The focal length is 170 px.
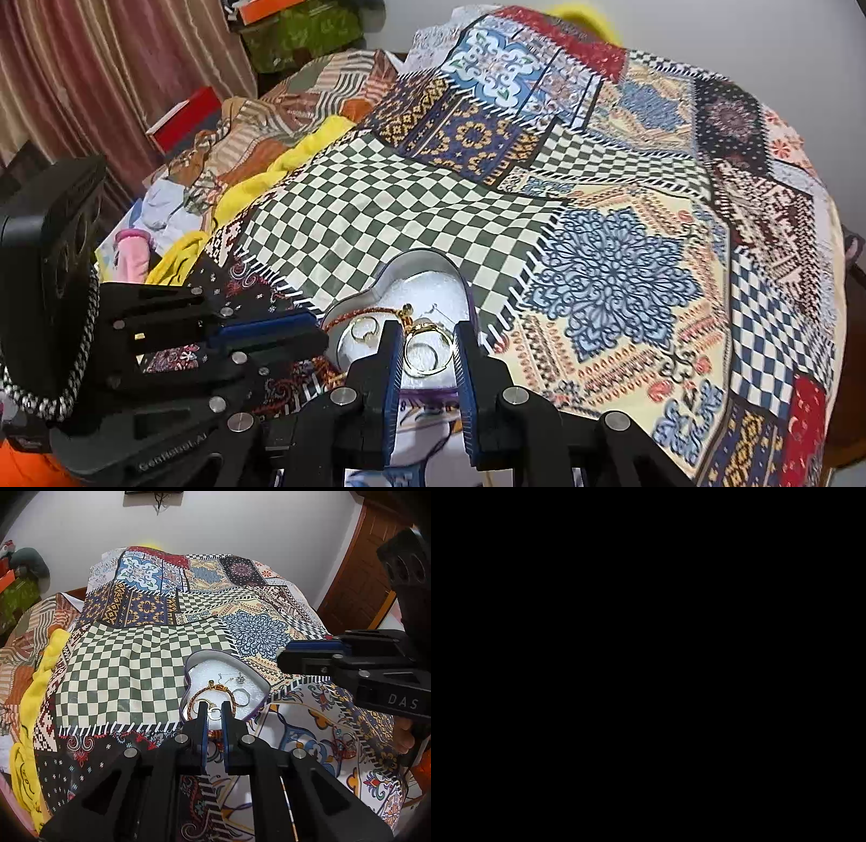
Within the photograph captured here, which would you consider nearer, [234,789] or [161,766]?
[161,766]

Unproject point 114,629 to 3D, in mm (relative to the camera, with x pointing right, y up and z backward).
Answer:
(-186, 64, -256)

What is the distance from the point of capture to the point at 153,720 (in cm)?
17.0

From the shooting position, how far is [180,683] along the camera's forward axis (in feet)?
0.673

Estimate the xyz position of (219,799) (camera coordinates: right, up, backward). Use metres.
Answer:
(0.002, -0.123, -0.115)

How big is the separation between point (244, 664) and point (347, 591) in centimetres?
209.5

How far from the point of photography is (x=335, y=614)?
1.588 metres

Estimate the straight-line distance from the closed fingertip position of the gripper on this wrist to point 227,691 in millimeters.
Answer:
52

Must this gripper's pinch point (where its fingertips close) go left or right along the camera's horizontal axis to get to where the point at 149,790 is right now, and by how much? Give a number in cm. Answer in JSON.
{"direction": "left", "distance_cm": 2.4}

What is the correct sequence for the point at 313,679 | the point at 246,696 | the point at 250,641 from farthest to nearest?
the point at 250,641, the point at 313,679, the point at 246,696

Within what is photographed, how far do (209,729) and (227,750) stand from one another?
0.074 m

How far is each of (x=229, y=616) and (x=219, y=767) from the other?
25.4 centimetres

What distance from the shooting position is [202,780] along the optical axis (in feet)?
0.437

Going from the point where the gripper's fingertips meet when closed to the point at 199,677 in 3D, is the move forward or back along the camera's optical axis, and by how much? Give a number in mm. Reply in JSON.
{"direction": "forward", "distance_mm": 61}

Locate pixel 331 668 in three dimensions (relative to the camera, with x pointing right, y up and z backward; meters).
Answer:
(0.074, -0.003, -0.087)

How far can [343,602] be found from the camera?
1.443m

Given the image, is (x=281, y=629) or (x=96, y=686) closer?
(x=96, y=686)

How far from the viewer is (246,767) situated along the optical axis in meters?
0.067

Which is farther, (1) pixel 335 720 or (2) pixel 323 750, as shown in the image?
(1) pixel 335 720

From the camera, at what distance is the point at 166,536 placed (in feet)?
2.993

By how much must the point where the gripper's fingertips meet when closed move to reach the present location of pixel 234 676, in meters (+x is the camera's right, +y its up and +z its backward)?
(0.022, 0.021, -0.064)

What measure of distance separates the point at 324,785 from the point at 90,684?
0.770 feet

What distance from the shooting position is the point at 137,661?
204mm

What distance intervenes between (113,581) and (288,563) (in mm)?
1663

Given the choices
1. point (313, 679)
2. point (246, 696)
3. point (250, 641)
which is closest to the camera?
point (246, 696)

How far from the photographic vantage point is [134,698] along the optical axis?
17.4 cm

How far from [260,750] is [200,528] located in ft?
4.524
